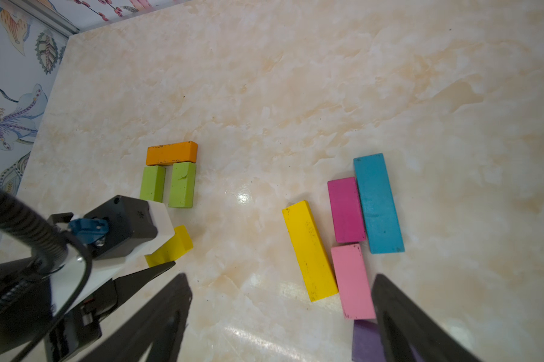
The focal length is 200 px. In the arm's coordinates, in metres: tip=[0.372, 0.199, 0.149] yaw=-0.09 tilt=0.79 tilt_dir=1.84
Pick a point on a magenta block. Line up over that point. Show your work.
Magenta block: pixel (345, 210)
Going straight down, the gripper lands at: (324, 260)
Gap right in the picture ≈ 0.023 m
Gap up in the picture ≈ 0.046 m
Picture right, in the arm's axes = (cos(yaw), sin(yaw)) = (cos(-0.09), sin(-0.09)) = (0.996, -0.090)
Picture up, in the arm's axes = (-sin(yaw), cos(yaw)) = (0.090, 0.996)
Move = gap right × picture right + gap up × picture up = 0.023 × (0.996, -0.090) + 0.046 × (0.090, 0.996) = (0.027, 0.044) m
Target = tip + move = (0.372, 0.199) + (0.027, 0.044) = (0.399, 0.243) m
Length of the move = √(0.027² + 0.044²) = 0.052 m
Already lined up (within 0.02 m)? 0.052 ≥ 0.02, so no
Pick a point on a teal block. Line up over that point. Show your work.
Teal block: pixel (378, 203)
Going straight down, the gripper lands at: (324, 260)
Gap right in the picture ≈ 0.055 m
Gap up in the picture ≈ 0.052 m
Picture right, in the arm's axes = (cos(yaw), sin(yaw)) = (cos(-0.09), sin(-0.09)) = (0.996, -0.090)
Picture up, in the arm's axes = (-sin(yaw), cos(yaw)) = (0.090, 0.996)
Move = gap right × picture right + gap up × picture up = 0.055 × (0.996, -0.090) + 0.052 × (0.090, 0.996) = (0.059, 0.047) m
Target = tip + move = (0.372, 0.199) + (0.059, 0.047) = (0.431, 0.246) m
Length of the move = √(0.059² + 0.047²) = 0.075 m
Already lined up (within 0.02 m)? 0.075 ≥ 0.02, so no
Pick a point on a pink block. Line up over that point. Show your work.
Pink block: pixel (353, 280)
Going straight down, the gripper lands at: (324, 260)
Gap right in the picture ≈ 0.027 m
Gap up in the picture ≈ -0.016 m
Picture right, in the arm's axes = (cos(yaw), sin(yaw)) = (cos(-0.09), sin(-0.09)) = (0.996, -0.090)
Picture up, in the arm's axes = (-sin(yaw), cos(yaw)) = (0.090, 0.996)
Move = gap right × picture right + gap up × picture up = 0.027 × (0.996, -0.090) + (-0.016) × (0.090, 0.996) = (0.025, -0.018) m
Target = tip + move = (0.372, 0.199) + (0.025, -0.018) = (0.397, 0.181) m
Length of the move = √(0.025² + (-0.018)²) = 0.031 m
Already lined up (within 0.02 m)? 0.031 ≥ 0.02, so no
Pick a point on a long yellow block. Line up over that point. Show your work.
Long yellow block: pixel (309, 251)
Going straight down, the gripper lands at: (324, 260)
Gap right in the picture ≈ -0.017 m
Gap up in the picture ≈ 0.008 m
Picture right, in the arm's axes = (cos(yaw), sin(yaw)) = (cos(-0.09), sin(-0.09)) = (0.996, -0.090)
Picture up, in the arm's axes = (-sin(yaw), cos(yaw)) = (0.090, 0.996)
Move = gap right × picture right + gap up × picture up = -0.017 × (0.996, -0.090) + 0.008 × (0.090, 0.996) = (-0.016, 0.009) m
Target = tip + move = (0.372, 0.199) + (-0.016, 0.009) = (0.356, 0.208) m
Length of the move = √((-0.016)² + 0.009²) = 0.018 m
Already lined up (within 0.02 m)? 0.018 < 0.02, so yes
